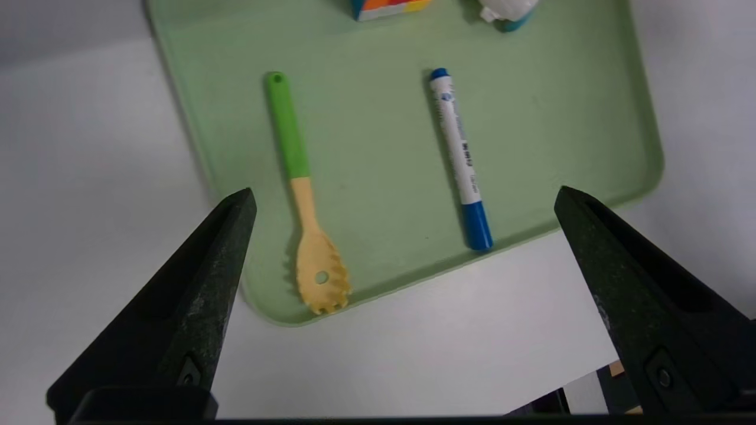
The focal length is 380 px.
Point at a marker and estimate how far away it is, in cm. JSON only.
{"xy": [476, 225], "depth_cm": 29.9}
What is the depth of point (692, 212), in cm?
36.4
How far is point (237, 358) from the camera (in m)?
0.277
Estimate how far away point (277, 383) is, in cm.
28.3
